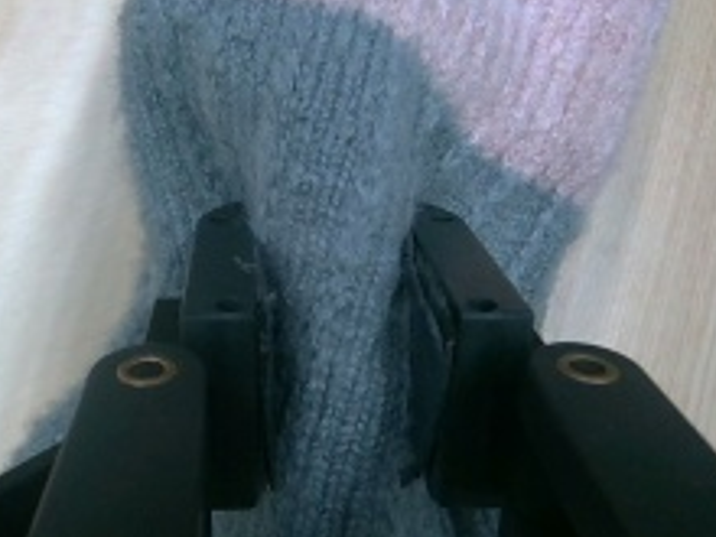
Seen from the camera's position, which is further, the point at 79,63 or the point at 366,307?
the point at 79,63

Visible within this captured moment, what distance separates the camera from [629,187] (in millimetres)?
174

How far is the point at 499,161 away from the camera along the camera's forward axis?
9.9 centimetres

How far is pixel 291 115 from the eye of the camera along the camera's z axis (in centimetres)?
8.2

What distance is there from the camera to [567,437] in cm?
6.6

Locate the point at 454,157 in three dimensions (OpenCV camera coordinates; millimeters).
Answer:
(13, -15, 99)

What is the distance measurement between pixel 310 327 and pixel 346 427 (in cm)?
1.3

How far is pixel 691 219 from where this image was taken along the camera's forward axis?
17.5 cm

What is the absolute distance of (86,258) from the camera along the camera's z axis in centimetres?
15.5

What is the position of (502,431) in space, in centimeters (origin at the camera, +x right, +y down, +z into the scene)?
(1.6, 1.8, 8.2)

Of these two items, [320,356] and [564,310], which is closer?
[320,356]

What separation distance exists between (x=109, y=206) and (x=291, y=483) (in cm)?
9.7

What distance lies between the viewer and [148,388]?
0.068 metres

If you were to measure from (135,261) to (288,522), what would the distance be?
0.291 ft

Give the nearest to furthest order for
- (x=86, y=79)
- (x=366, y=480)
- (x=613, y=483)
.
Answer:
(x=613, y=483) < (x=366, y=480) < (x=86, y=79)

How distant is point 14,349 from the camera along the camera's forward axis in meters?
0.150

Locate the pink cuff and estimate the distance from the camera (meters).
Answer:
(434,8), 0.088 meters
